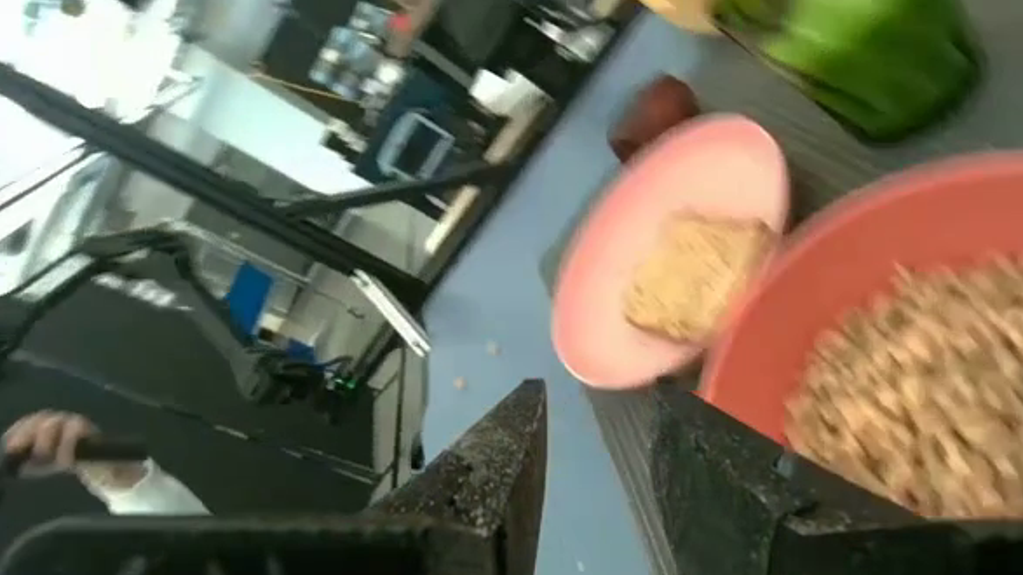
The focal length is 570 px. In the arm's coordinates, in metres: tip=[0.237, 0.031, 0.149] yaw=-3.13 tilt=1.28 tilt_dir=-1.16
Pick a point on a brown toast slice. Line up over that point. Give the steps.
Brown toast slice: pixel (704, 257)
Where the gripper would land: (987, 567)
Gap right in the image ≈ -0.062 m
Gap up in the image ≈ 0.191 m
Image right, in the arm's axes = (cos(yaw), sin(yaw)) = (cos(-3.13), sin(-3.13)) = (-1.000, -0.012)
Image up, in the arm's axes = (-sin(yaw), cos(yaw)) = (0.012, -1.000)
Move = gap right · image right + gap up · image up = -0.062 · (-1.000, -0.012) + 0.191 · (0.012, -1.000) = (0.064, -0.190) m
Goal = tip + move = (0.237, 0.031) + (0.064, -0.190) = (0.301, -0.159) m
Distance to move = √(0.064² + (-0.190)²) = 0.200 m
Already lined up (within 0.02 m)? 0.200 ≥ 0.02, so no
